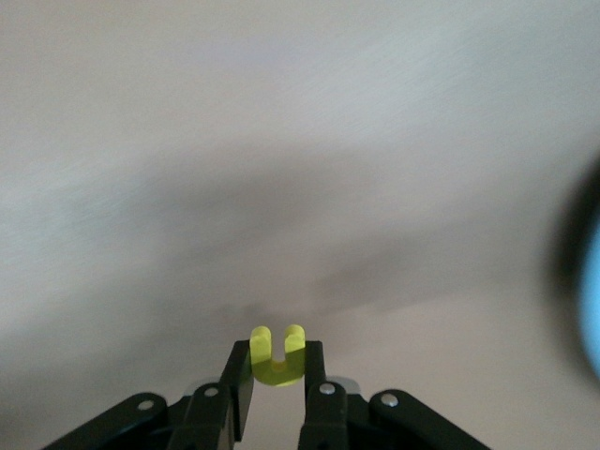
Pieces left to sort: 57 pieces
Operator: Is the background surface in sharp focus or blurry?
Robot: The background surface is blurry.
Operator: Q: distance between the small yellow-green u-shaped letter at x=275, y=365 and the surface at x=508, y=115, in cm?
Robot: approximately 16.7 centimeters
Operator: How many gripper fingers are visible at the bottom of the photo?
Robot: Two fingers
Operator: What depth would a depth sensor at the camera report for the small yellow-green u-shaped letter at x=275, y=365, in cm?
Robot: approximately 15.2 centimeters
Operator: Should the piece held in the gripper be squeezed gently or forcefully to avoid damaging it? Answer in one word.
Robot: Gently
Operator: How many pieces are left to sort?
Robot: There are 57 pieces left to sort.
